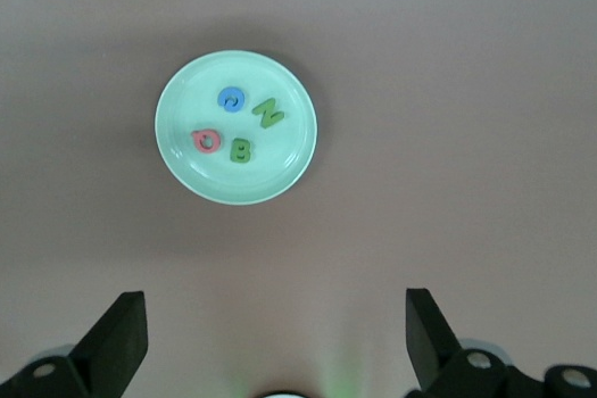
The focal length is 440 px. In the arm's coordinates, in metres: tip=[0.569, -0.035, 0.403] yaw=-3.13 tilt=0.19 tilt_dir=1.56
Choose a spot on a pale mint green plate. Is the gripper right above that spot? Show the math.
Pale mint green plate: pixel (278, 152)
Spot straight below the gripper: (294, 89)
Offset right in the picture ≈ -0.023 m
Offset up in the picture ≈ -0.085 m
Picture right, in the arm's axes = (cos(yaw), sin(yaw)) = (cos(-3.13), sin(-3.13)) = (-1.000, -0.012)
Picture up, in the arm's axes = (-sin(yaw), cos(yaw)) = (0.012, -1.000)
Move = offset right × picture right + offset up × picture up = -0.023 × (-1.000, -0.012) + (-0.085) × (0.012, -1.000) = (0.022, 0.085) m
Target = tip + move = (0.569, -0.035) + (0.022, 0.085) = (0.591, 0.050) m
Length of the move = √(0.022² + 0.085²) = 0.088 m
Lined up (within 0.02 m)? 0.088 ≥ 0.02, so no
